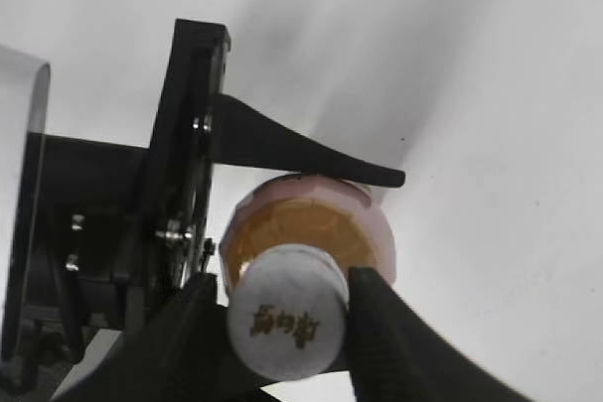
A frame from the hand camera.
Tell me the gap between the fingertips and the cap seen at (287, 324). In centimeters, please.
1.1cm
